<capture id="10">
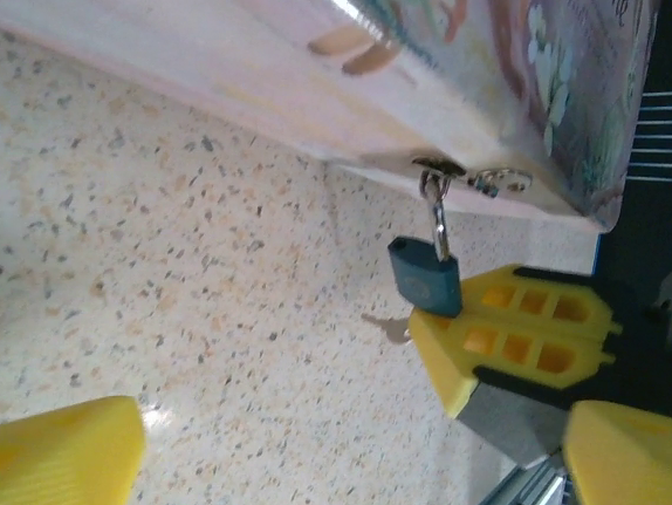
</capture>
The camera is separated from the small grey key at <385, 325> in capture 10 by 23.1 centimeters.
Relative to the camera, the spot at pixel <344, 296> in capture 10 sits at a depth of 20.2 centimeters.
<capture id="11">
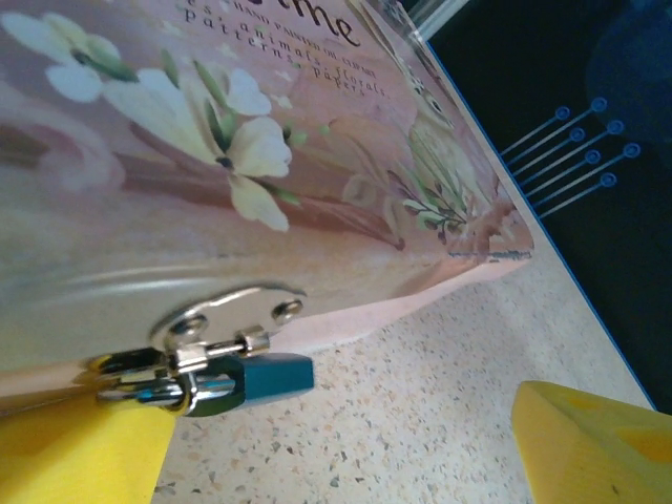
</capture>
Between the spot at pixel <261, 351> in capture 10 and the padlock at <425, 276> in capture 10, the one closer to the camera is the padlock at <425, 276> in capture 10.
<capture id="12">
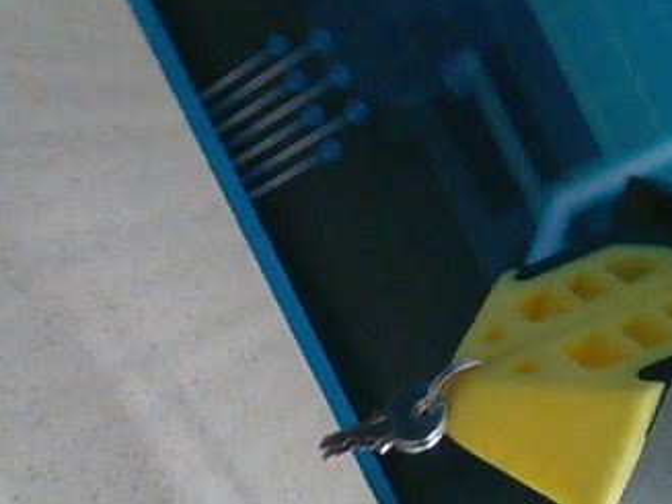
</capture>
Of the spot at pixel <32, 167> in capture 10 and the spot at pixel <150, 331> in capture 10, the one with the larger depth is the spot at pixel <150, 331> in capture 10.
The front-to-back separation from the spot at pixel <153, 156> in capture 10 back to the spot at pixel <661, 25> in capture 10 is 46.0 centimeters.
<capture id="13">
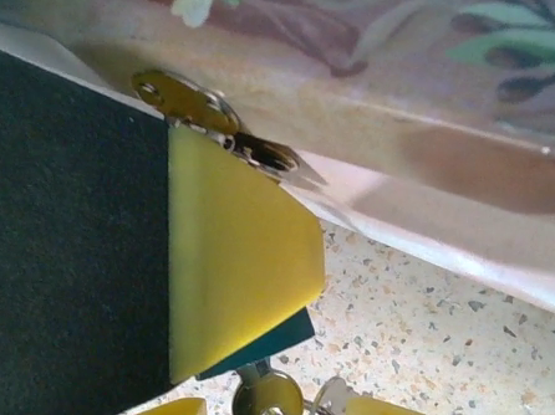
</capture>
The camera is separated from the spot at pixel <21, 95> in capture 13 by 6.1 centimeters.
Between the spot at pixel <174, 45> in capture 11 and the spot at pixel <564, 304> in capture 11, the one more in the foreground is the spot at pixel <174, 45> in capture 11.
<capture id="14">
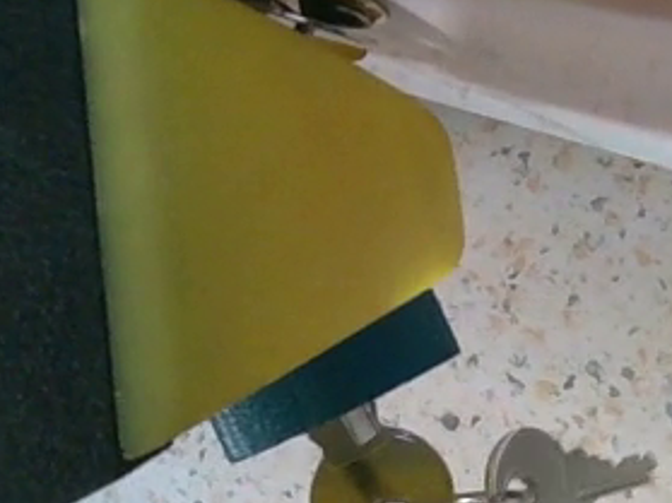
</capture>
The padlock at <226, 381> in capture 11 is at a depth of 7.7 centimeters.
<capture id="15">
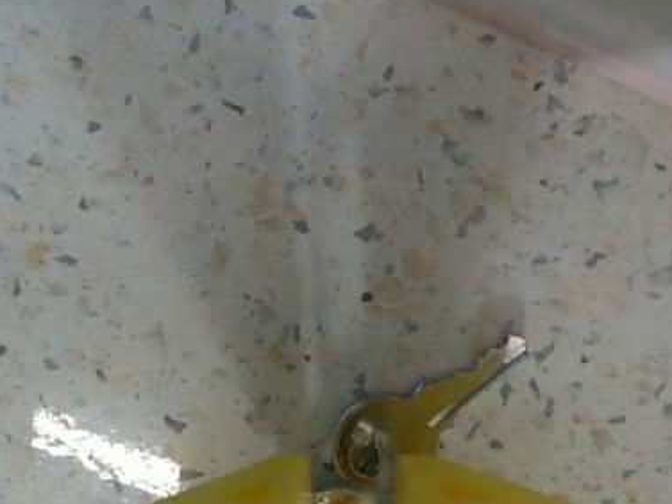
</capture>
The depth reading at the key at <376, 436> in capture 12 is 17.6 centimeters.
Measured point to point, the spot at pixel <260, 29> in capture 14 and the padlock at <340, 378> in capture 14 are 3.5 centimeters apart.
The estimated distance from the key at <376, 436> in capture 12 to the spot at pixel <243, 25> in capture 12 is 67.6 centimeters.
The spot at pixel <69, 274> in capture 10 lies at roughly 11.7 centimeters from the camera.
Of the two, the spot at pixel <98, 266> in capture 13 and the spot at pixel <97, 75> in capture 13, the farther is the spot at pixel <97, 75> in capture 13.
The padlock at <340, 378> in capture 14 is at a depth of 9.1 centimeters.
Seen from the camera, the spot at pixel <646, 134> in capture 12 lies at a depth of 68.7 centimeters.
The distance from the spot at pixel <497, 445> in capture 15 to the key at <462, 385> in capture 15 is 1.0 centimeters.
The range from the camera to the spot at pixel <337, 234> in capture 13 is 17.9 centimeters.
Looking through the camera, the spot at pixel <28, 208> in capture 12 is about 50.3 centimeters away.
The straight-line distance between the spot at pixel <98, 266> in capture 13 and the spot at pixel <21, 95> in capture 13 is 2.3 centimeters.
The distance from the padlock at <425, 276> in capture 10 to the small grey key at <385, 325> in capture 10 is 8.8 centimeters.
